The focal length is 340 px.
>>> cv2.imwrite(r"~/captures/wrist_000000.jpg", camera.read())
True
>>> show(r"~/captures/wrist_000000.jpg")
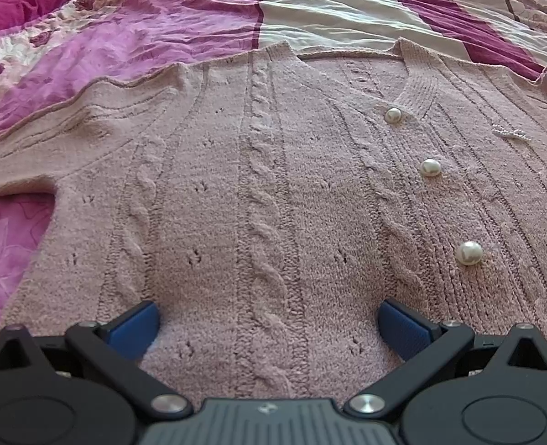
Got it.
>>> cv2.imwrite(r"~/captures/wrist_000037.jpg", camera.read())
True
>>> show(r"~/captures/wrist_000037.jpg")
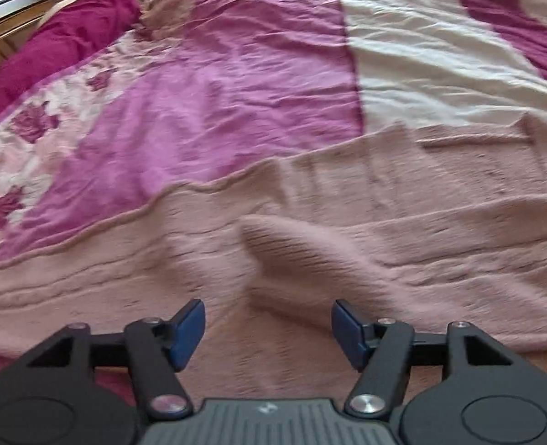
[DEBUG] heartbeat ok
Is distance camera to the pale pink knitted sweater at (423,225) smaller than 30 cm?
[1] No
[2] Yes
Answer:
2
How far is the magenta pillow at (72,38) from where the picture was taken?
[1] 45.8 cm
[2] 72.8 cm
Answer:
2
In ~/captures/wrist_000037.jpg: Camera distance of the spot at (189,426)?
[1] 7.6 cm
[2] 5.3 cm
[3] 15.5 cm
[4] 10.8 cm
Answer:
2
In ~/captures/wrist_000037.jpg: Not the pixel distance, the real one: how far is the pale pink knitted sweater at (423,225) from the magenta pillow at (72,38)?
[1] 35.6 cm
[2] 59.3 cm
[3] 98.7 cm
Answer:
3
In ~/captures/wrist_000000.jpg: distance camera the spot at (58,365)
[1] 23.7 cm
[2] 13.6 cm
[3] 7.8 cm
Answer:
3
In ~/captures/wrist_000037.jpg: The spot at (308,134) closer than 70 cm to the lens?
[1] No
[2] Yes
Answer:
2
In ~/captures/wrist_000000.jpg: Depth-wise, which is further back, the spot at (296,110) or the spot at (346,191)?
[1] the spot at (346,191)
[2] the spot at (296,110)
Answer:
2
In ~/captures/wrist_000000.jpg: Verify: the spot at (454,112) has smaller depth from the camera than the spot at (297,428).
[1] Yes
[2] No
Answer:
2
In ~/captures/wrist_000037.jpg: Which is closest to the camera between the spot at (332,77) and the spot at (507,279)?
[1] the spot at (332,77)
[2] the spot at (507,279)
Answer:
2
